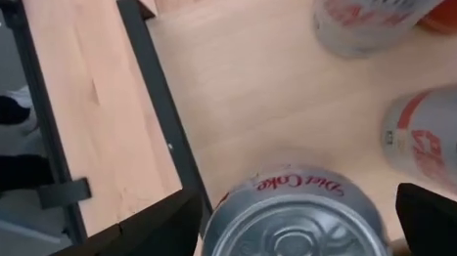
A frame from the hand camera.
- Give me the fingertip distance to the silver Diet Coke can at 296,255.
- 28 mm
